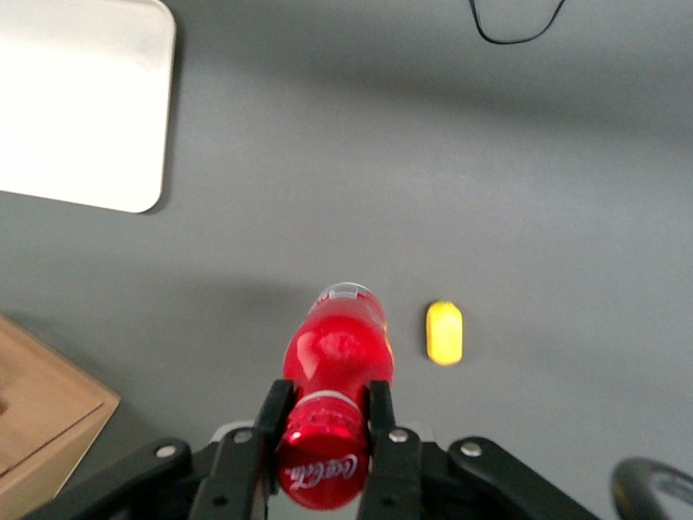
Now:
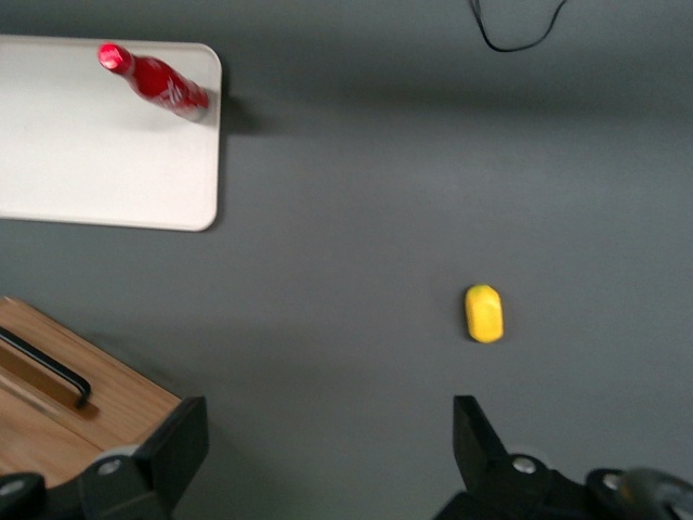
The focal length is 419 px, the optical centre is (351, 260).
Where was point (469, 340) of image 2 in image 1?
[426, 360]
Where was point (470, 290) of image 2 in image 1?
[432, 306]
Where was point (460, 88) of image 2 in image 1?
[444, 80]
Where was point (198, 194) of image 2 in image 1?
[142, 171]
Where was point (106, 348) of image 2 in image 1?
[32, 330]
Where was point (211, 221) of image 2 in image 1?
[154, 203]
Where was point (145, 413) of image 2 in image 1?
[64, 408]
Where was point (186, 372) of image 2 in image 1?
[119, 363]
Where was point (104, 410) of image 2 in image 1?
[13, 403]
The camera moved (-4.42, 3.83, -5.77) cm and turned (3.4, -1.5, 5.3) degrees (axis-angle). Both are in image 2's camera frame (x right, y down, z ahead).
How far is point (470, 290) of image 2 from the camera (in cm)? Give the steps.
Match in image 1: (432, 306)
Lens distortion: small
With the camera's turn undone = (432, 306) rotated by (-3.4, 1.5, -5.3) degrees = (449, 323)
Disparity in y = 323 - 290 = 33 px
Pixels from centre = 323 - 260 = 63 px
Depth = (focal length * move down - pixels from centre * move ahead) / disparity = (419 * 3.83 - 63 * (-5.77)) / 33 = (1604.77 - (-363.51)) / 33 = 1968.28 / 33 = 59.6 cm
